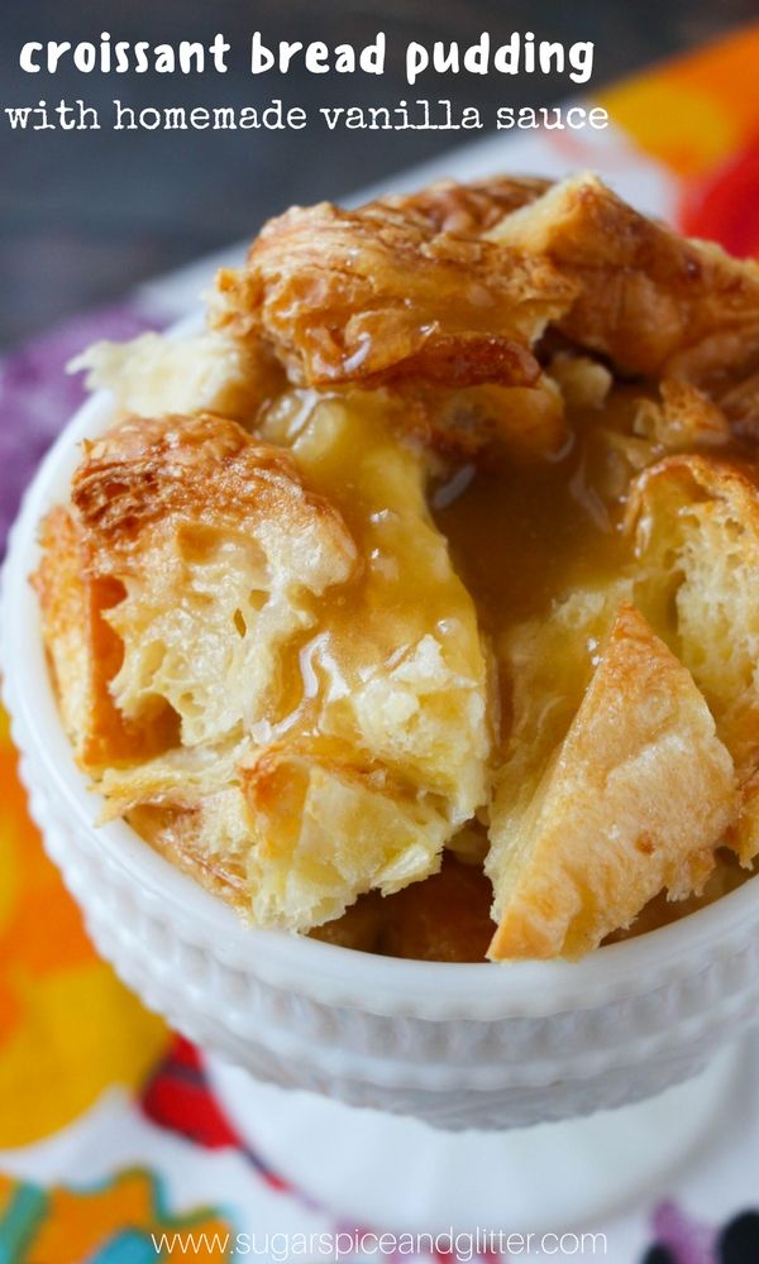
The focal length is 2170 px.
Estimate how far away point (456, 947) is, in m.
0.239
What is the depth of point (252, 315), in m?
0.249
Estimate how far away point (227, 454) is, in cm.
24.1
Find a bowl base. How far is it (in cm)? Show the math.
Location: (472, 1160)
Edge pixels: (240, 1134), (688, 1153)
Span in the image = sqrt((688 - 240)**2 + (1153 - 1134)**2) = 448 px
True span ~ 6.0 cm
Depth = focal length * true span / span in the image = 2170 * 6.0 / 448 = 29.1 cm
